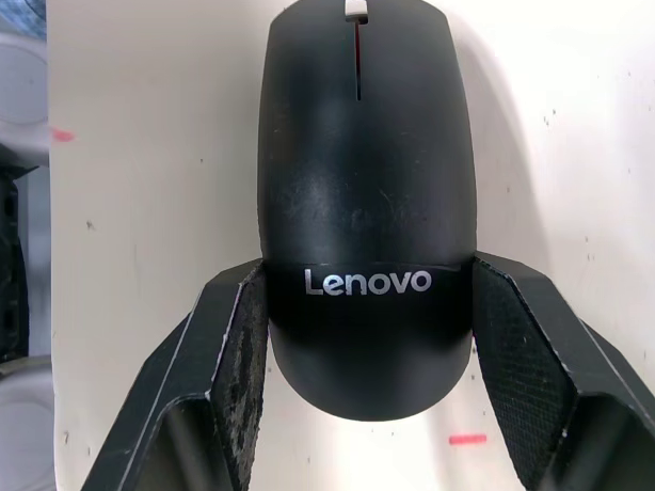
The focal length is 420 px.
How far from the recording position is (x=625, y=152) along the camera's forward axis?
0.131 metres

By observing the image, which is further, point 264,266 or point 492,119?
point 492,119

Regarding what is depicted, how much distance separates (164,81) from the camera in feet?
0.481

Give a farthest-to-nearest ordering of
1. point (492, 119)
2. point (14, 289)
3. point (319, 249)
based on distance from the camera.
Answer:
point (14, 289)
point (492, 119)
point (319, 249)

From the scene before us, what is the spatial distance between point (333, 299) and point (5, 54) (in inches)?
14.12

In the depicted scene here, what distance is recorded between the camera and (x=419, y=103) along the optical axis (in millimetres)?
94

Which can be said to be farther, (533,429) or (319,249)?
(319,249)

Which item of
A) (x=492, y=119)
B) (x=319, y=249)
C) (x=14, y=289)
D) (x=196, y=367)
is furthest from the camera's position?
(x=14, y=289)

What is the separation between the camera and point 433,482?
131 millimetres

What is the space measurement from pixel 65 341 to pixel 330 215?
0.378 ft

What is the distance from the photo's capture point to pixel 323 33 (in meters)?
0.097

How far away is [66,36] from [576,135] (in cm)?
18.2

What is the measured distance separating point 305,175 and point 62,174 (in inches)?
4.24

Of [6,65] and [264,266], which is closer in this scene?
[264,266]

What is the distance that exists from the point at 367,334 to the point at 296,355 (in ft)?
0.059

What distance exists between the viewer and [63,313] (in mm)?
145

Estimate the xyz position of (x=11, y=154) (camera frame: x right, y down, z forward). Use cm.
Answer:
(-23.2, -6.7, 30.2)

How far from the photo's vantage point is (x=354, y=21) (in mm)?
96

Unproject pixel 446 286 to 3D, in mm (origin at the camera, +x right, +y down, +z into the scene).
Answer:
(25, 9, 88)

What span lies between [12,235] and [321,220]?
12.40 inches

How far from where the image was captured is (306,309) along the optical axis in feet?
0.290

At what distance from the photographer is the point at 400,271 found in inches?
3.34

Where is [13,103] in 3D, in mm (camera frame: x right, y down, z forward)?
(-229, -104, 300)
